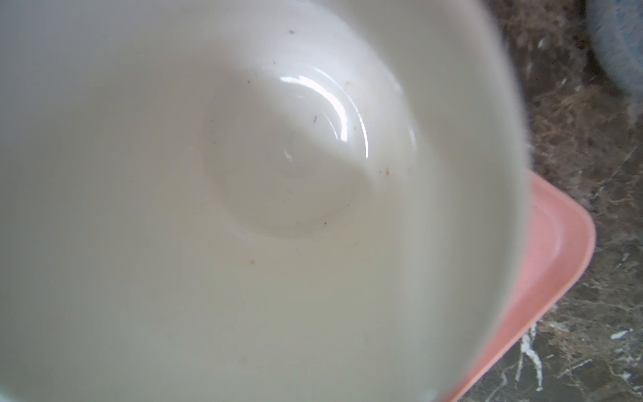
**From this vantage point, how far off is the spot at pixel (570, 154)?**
4.7 in

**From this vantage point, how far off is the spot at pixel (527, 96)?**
4.3 in

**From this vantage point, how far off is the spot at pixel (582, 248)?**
4.8 in

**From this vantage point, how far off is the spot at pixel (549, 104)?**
4.4 in

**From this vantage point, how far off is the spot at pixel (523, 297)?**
5.5 in

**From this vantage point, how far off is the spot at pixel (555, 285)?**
5.2 in

